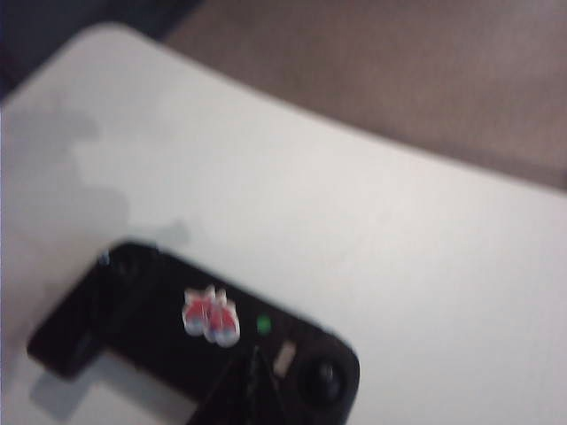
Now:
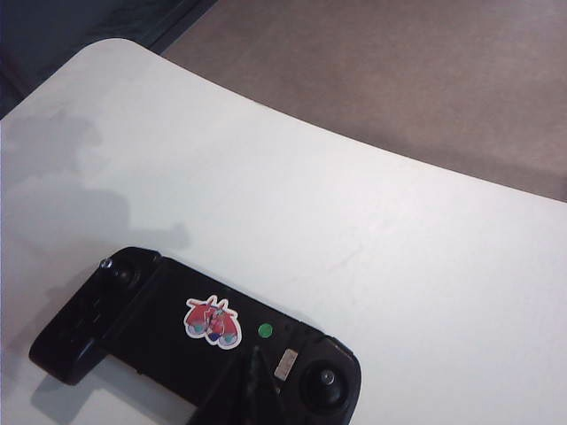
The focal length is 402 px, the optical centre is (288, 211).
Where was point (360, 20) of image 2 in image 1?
[359, 11]
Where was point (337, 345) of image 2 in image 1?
[336, 339]
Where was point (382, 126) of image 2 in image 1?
[381, 118]
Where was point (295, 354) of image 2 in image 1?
[294, 350]
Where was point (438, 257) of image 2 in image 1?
[437, 251]
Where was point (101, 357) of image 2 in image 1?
[99, 352]
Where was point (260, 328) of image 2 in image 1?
[258, 322]
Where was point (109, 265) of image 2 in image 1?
[107, 262]
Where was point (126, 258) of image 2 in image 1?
[124, 253]
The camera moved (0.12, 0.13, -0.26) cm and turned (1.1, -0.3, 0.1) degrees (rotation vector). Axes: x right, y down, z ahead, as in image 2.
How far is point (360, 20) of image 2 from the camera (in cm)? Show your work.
Same point in image 1: (359, 11)
Lens distortion: small
Without the rotation = (359, 11) rotated by (-1.1, 0.3, -0.1) degrees = (360, 20)
Parallax in x = 360 - 360 = 0 px, too small to triangulate
Depth ~ 174.7 cm
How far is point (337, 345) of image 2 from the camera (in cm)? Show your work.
Same point in image 1: (336, 339)
Lens distortion: small
Without the rotation = (336, 339) rotated by (-1.1, 0.3, -0.1) degrees = (339, 348)
Parallax in y = 348 - 345 = 3 px, too small to triangulate
Depth ~ 26.7 cm
